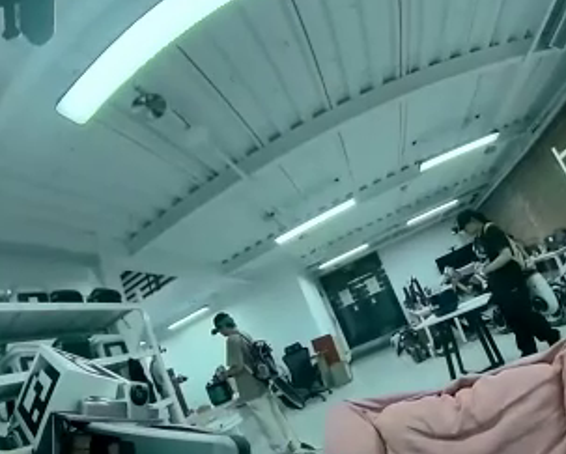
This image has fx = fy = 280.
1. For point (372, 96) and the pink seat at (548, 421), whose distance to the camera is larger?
point (372, 96)
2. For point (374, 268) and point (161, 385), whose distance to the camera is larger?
point (374, 268)
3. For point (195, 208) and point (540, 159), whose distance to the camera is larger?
point (540, 159)
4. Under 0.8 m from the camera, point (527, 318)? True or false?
false
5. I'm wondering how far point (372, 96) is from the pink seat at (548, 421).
about 2.91 m
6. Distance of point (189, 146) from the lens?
about 2.55 m
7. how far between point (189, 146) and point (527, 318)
about 3.33 m
